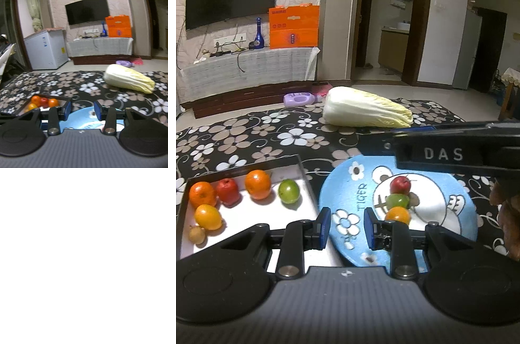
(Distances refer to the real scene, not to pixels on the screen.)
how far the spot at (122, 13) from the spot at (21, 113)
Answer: 216 cm
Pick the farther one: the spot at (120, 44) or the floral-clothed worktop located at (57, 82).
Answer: the spot at (120, 44)
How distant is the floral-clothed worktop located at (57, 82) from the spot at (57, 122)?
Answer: 44 cm
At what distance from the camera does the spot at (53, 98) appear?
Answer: 33 cm
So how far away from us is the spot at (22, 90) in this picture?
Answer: 48 cm
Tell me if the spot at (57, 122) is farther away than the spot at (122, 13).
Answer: nope
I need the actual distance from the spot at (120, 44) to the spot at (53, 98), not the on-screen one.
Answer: 153 cm
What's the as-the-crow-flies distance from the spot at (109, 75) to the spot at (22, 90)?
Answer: 48 cm
